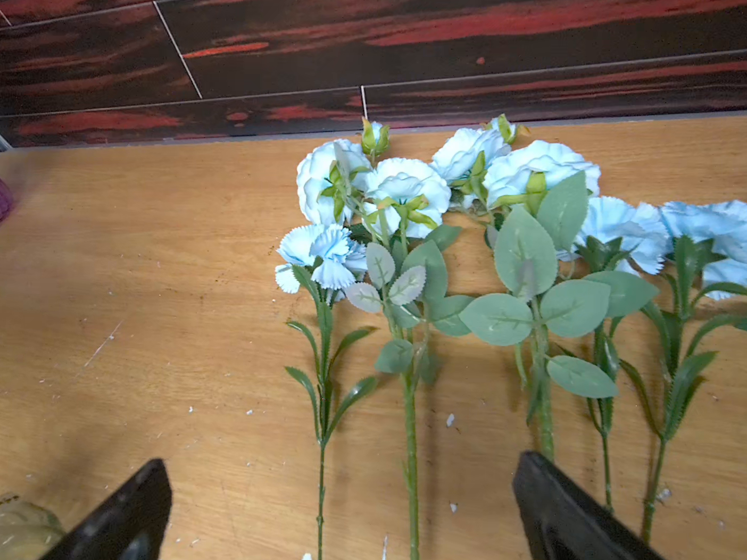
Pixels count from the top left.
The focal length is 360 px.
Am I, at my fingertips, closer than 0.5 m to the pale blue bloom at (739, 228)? Yes
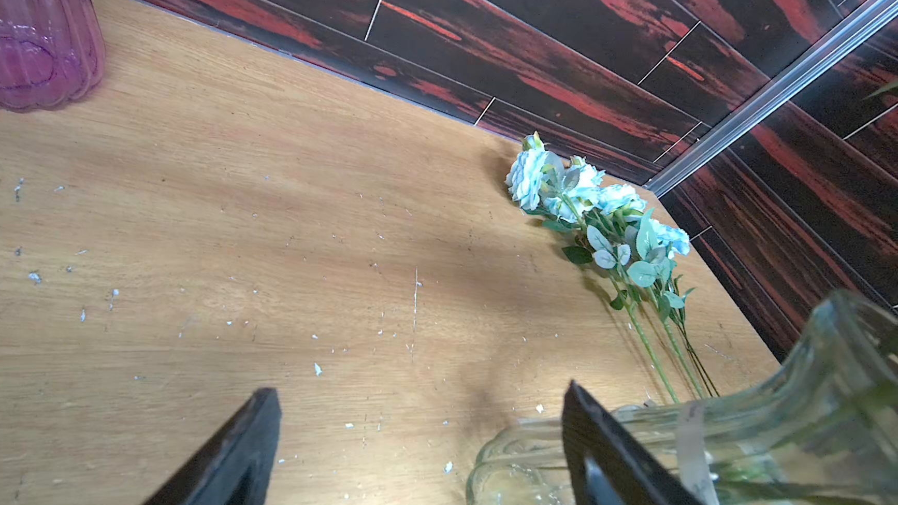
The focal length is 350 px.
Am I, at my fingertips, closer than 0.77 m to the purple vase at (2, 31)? Yes
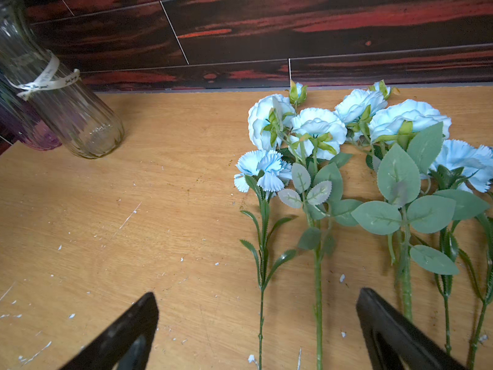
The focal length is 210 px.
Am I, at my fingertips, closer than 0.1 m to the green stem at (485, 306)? No
